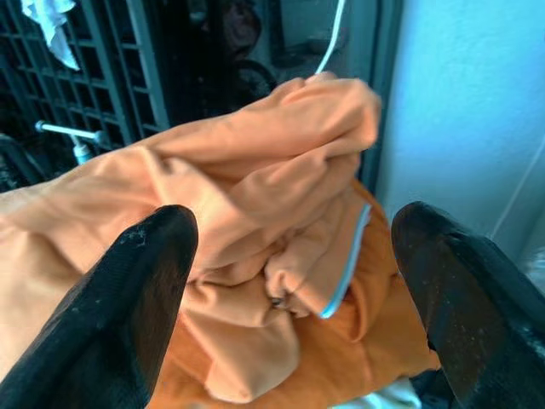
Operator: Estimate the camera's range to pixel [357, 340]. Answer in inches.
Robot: approx. 8.8in
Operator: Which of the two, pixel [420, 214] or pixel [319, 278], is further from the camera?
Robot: pixel [319, 278]
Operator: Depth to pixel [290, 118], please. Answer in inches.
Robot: approx. 9.0in
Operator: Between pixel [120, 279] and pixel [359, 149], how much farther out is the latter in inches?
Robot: approx. 7.0in
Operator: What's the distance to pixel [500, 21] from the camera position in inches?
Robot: approx. 23.1in
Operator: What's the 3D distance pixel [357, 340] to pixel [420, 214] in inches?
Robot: approx. 6.3in
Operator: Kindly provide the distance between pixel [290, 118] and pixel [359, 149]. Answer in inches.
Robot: approx. 2.1in
